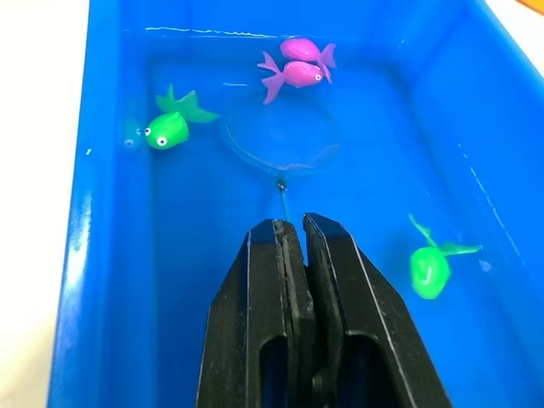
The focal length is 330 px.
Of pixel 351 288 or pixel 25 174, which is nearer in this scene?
pixel 351 288

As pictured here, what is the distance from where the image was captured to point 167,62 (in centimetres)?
19.2

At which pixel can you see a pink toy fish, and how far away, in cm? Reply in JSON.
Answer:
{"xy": [293, 68], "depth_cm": 19.1}

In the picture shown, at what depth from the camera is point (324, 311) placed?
64mm

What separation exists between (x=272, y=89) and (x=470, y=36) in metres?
0.113

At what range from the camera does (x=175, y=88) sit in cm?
18.4

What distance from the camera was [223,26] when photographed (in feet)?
0.624

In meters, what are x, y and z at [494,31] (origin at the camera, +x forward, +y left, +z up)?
(0.170, -0.114, 0.088)

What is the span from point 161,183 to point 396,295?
0.125m

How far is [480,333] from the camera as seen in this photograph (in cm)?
15.8

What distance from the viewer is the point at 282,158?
0.179 m

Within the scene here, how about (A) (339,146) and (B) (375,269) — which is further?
(A) (339,146)

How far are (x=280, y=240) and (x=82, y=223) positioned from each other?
1.95 inches

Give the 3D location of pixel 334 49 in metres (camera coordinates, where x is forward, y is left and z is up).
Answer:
(0.215, -0.040, 0.099)

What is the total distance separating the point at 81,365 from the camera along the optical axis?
0.229ft

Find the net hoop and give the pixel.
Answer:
[279,135]

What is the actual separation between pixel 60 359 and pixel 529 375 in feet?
0.616

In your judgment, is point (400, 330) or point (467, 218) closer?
point (400, 330)

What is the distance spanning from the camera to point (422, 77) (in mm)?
211
